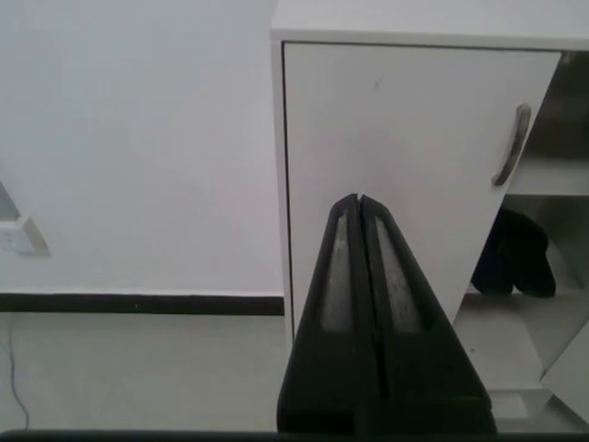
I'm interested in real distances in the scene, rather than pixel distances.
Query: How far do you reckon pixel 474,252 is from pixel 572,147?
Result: 28 cm
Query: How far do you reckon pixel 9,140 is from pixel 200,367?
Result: 59 cm
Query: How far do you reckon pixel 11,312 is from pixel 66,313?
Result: 14 cm
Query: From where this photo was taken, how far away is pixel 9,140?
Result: I'd say 76 cm.
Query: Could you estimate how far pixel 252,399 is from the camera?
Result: It's roughly 90 cm from the lens.
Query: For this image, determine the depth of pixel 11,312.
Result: Looks like 108 cm.
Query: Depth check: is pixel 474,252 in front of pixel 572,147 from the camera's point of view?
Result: yes
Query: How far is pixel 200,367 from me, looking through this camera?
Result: Roughly 96 cm from the viewpoint.
